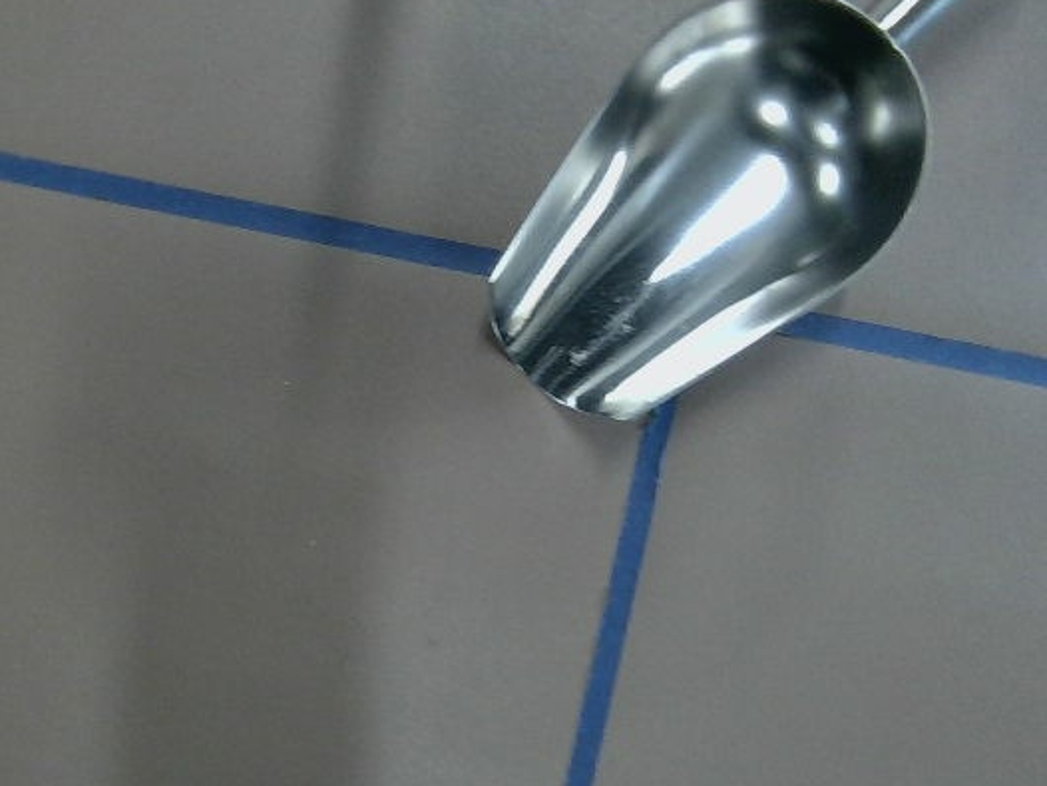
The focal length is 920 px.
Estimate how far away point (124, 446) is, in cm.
33.6
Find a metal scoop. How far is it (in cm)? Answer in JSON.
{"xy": [703, 207], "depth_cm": 30.7}
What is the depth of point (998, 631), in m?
0.335
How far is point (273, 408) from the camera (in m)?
0.335
